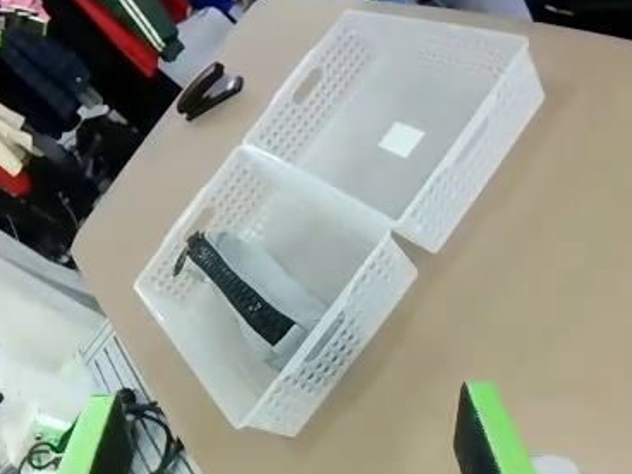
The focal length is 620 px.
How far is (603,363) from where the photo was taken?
0.418m

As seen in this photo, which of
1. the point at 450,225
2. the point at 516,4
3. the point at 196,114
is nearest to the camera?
the point at 450,225

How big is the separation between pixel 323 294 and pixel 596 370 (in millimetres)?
291

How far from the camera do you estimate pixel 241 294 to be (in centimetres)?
55.1

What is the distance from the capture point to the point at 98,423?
0.405 feet

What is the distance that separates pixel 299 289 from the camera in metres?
0.634

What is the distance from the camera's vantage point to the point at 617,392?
400mm

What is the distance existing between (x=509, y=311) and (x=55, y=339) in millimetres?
2008

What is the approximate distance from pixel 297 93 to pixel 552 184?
0.386 m

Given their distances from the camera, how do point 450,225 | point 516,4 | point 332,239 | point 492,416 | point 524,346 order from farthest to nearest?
point 516,4, point 332,239, point 450,225, point 524,346, point 492,416

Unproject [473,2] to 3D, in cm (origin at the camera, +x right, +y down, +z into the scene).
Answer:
(60.9, -89.1, 222.2)

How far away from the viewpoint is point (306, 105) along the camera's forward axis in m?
0.746

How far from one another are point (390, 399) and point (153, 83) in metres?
1.844

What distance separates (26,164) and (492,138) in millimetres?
1862

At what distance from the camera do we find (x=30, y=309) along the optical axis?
202.9cm

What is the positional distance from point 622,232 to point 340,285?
277 millimetres

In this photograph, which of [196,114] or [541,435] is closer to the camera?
[541,435]

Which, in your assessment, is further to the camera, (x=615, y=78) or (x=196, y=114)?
(x=196, y=114)

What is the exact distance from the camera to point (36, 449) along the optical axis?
939 mm

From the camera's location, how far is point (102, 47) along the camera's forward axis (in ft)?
6.401

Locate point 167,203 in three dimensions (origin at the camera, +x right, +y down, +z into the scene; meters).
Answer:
(-0.223, -0.050, 0.919)

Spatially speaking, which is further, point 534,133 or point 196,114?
point 196,114

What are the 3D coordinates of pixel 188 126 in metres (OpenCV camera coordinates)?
(-0.212, -0.185, 1.013)
